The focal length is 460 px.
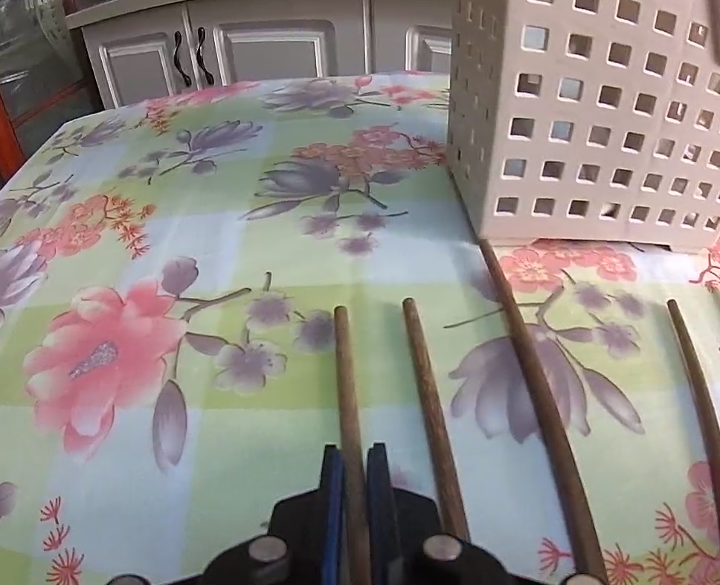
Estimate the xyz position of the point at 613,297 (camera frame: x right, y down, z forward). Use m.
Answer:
(0.109, 0.000, 0.177)

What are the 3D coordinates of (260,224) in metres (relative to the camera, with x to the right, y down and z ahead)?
(-0.048, -0.033, 0.217)

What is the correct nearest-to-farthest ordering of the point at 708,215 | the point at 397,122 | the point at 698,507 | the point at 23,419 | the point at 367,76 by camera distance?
the point at 698,507
the point at 23,419
the point at 708,215
the point at 397,122
the point at 367,76

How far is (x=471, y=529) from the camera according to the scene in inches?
4.46

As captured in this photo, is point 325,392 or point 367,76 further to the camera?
point 367,76

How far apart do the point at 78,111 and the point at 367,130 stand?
1269mm

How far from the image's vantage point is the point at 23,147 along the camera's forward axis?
968 mm

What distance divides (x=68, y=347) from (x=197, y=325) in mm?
61

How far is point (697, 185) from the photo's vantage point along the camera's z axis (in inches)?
6.61

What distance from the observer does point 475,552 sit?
7.3 cm

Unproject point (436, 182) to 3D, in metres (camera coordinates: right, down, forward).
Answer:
(0.041, -0.060, 0.240)

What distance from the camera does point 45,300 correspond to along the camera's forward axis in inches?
7.39

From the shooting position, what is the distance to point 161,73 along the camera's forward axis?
87.1cm

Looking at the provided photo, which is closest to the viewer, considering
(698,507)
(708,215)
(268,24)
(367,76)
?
(698,507)

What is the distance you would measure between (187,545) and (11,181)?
357 mm

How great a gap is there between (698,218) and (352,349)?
183 millimetres

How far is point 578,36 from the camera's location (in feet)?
0.426

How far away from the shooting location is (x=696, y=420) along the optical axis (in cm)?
13.2

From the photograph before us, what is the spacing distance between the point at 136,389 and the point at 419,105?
27.5 centimetres

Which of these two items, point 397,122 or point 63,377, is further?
point 397,122

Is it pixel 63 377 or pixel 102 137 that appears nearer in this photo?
pixel 63 377

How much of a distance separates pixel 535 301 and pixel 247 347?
113 mm

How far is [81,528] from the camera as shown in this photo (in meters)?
0.112
